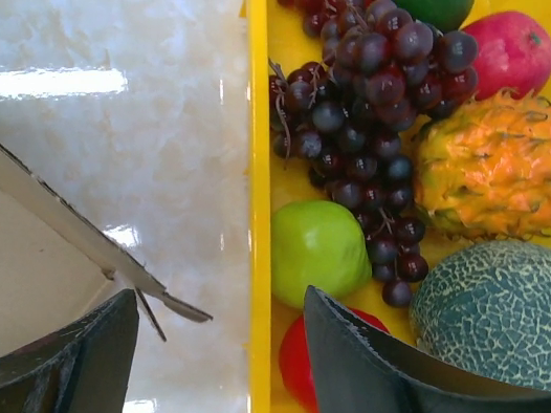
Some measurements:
Query: Which way in the frame, right or left, does the box near x=6, y=272 need to be nudged to align with the gripper?
Result: right
Query: For the box near x=6, y=272 to reach the location of the red apple near x=516, y=49, what distances along the camera's left/right, up/down and forward/back are needed? Round it.
Result: 35 centimeters to the right / 15 centimeters up / 0 centimeters forward
Query: Left or right: which way does the green fruit near x=318, y=247 travel to reach the box near x=6, y=272 in this shot?
Result: left
Query: in the photo, does the red apple near x=516, y=49 have to go down or up to get to the green fruit near x=318, y=247?
Result: down
